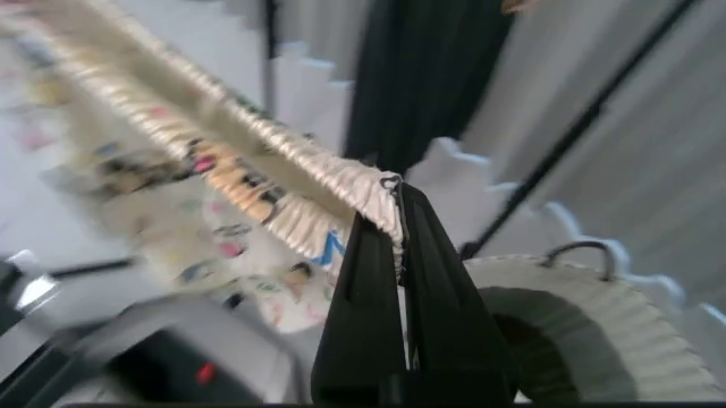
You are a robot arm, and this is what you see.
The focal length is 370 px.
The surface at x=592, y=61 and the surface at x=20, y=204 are 169.4 centimeters apart.
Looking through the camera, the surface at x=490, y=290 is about 84.9 centimeters away.
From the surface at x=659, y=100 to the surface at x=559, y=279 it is 60.2 centimeters.
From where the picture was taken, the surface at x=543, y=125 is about 118.1 centimeters away.
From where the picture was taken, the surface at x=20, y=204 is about 107.1 centimeters away.
